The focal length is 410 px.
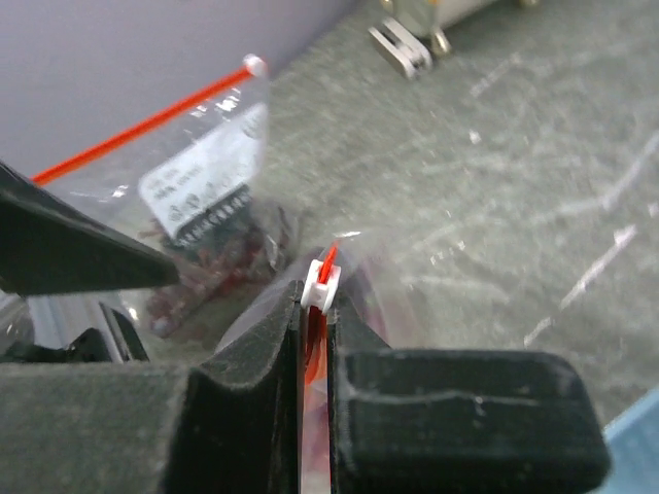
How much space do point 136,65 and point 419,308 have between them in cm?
46.9

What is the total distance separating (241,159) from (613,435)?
33.3cm

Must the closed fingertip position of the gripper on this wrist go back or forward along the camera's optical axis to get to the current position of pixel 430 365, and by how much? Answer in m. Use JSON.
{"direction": "back", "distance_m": 0.115}

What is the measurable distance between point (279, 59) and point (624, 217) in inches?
20.67

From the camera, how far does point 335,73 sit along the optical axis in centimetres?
57.5

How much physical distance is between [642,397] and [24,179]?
0.40m

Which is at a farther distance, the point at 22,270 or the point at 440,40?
the point at 440,40

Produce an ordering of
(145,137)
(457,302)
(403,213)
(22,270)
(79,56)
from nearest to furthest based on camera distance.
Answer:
(22,270) → (145,137) → (457,302) → (403,213) → (79,56)

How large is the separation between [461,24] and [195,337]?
51.4 centimetres

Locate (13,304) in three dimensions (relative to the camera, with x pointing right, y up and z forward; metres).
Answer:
(-0.457, -0.085, 0.565)

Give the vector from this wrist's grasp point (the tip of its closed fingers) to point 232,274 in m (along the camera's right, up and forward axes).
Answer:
(-0.093, -0.011, 0.223)

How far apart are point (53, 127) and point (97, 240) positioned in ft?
1.50

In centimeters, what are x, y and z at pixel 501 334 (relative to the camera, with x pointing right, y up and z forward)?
(14.0, -7.7, 34.3)

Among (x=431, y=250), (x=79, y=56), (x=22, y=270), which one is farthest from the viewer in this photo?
(x=79, y=56)

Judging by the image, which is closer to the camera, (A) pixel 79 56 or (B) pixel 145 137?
(B) pixel 145 137

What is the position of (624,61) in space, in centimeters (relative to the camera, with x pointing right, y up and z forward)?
(30.9, 19.7, 43.1)

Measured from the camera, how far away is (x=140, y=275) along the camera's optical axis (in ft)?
0.57

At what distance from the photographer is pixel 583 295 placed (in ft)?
1.11

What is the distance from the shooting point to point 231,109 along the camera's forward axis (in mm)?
363

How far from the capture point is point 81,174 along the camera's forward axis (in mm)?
325

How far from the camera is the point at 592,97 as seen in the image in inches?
16.65

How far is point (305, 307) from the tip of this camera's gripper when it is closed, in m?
0.03

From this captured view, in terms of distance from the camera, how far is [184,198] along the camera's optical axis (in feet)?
1.15

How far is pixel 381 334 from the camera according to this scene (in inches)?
14.66

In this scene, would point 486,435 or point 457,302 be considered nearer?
point 486,435

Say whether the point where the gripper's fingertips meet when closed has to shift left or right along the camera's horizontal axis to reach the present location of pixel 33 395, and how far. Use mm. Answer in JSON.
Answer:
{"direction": "left", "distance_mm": 21}

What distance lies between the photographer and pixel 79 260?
0.17m
